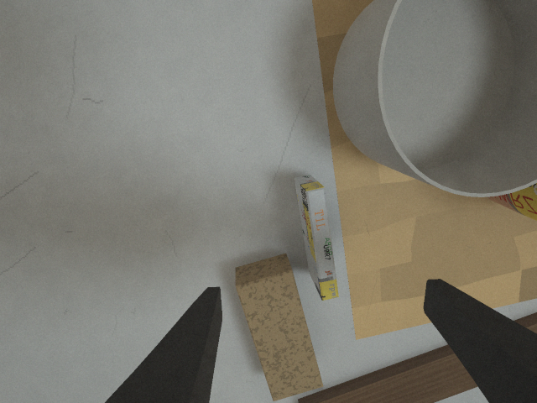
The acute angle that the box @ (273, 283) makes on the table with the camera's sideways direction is 75°.
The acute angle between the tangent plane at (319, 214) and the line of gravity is 90°.
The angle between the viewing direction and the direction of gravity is 16°.
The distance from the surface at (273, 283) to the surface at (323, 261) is 29 mm.
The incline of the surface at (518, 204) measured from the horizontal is 86°.
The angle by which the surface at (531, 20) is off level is 89°.
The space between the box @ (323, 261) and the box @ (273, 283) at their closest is 10 mm.
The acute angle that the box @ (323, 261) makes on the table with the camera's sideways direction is 80°.
